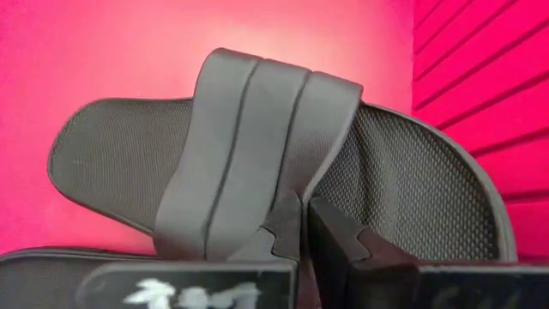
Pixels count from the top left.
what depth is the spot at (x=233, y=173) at approx. 5.5 in
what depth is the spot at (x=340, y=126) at approx. 4.9 in
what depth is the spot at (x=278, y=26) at approx. 10.6 in
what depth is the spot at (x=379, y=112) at approx. 5.2 in
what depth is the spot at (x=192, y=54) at approx. 9.9 in
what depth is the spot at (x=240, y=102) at approx. 5.5 in
